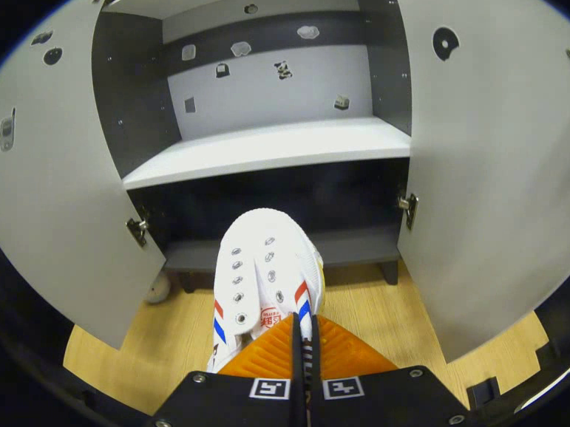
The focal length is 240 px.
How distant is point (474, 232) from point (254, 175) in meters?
0.52

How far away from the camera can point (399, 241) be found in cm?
36.4

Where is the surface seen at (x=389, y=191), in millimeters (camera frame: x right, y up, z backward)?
(209, 48, -432)

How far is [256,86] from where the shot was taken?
0.48 meters

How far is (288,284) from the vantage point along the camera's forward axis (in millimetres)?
145

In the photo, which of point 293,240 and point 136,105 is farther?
point 136,105

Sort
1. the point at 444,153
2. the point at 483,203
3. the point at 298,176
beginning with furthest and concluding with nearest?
1. the point at 298,176
2. the point at 444,153
3. the point at 483,203

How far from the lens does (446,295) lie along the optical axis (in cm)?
21.7

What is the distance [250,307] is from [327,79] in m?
0.55

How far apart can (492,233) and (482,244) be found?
0.02 metres

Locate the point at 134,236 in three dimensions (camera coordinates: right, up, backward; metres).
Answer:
(-0.273, -0.050, -0.360)

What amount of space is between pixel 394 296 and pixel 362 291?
70 mm

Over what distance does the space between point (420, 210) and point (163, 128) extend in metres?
0.57

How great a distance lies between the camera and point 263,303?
0.14 meters

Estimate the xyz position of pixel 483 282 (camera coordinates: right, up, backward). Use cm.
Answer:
(17.8, -7.4, -14.6)

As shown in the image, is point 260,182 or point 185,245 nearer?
point 185,245

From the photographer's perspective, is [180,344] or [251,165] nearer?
[251,165]

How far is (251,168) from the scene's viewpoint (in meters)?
0.31

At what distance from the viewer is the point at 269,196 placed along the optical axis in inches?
24.01

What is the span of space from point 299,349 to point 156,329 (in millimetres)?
510

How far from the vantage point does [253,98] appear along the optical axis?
1.637 feet

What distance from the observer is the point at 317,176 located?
0.59 m

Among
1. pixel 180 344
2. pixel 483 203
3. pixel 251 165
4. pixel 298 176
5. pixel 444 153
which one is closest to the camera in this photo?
pixel 483 203
